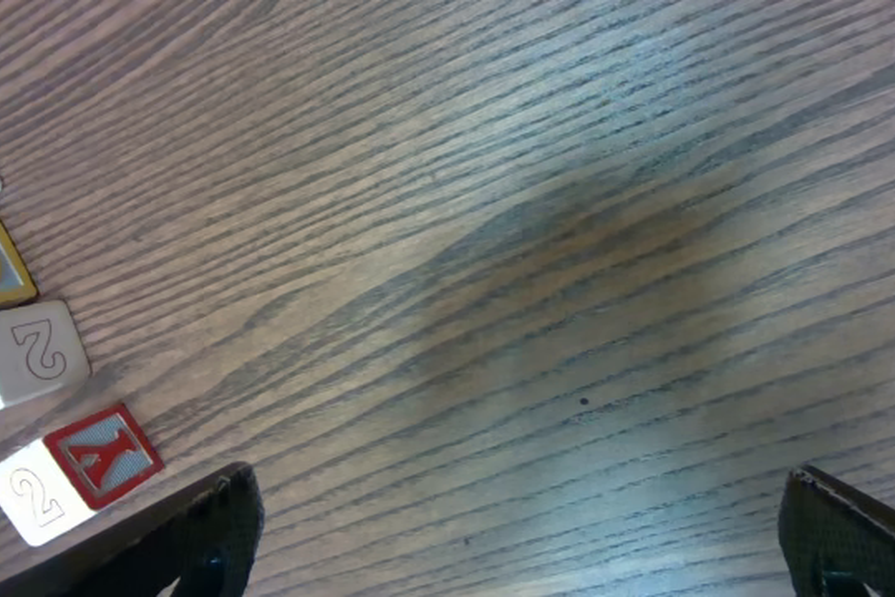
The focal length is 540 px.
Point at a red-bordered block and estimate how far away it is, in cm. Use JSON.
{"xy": [100, 448], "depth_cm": 18.1}
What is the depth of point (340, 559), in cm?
19.4
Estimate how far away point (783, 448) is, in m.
0.159
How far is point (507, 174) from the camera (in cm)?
15.7
